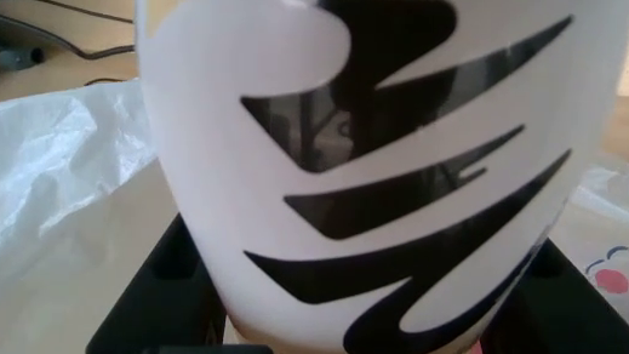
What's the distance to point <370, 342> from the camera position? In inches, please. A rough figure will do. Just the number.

3

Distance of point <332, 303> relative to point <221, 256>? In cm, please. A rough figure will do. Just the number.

2

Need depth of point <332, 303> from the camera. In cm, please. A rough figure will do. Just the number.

7

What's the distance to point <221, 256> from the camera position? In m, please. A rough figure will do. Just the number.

0.07

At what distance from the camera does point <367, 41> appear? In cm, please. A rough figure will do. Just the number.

5

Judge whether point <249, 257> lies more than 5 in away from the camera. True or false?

False.

